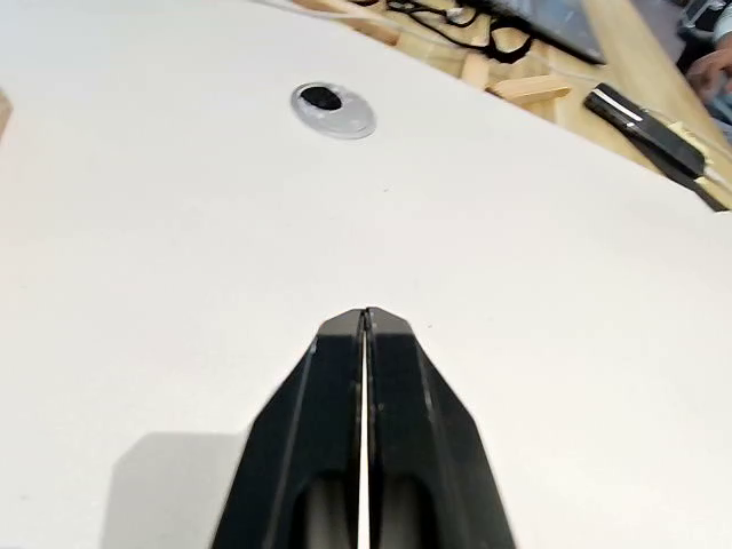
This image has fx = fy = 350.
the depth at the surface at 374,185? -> 207 mm
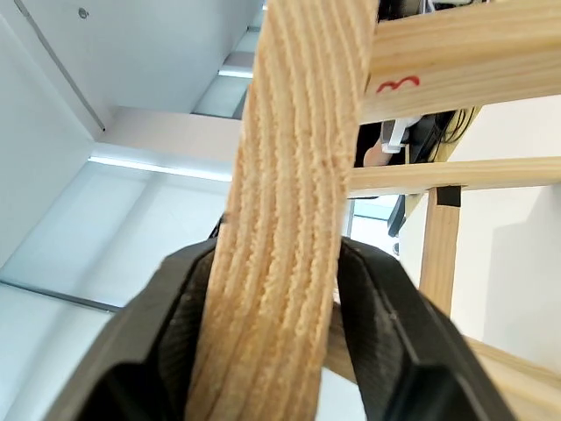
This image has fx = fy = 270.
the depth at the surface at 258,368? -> 62 mm
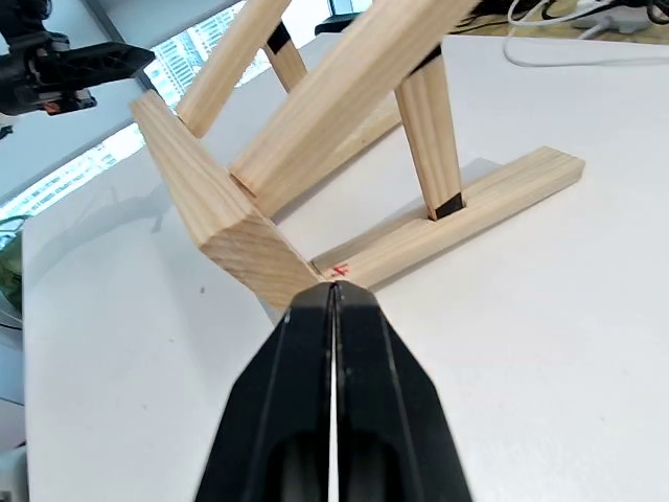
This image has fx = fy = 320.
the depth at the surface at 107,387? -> 254 mm
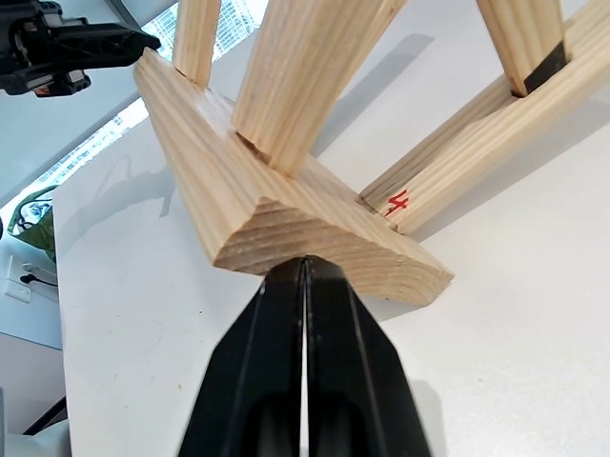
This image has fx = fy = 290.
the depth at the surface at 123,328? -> 259 mm
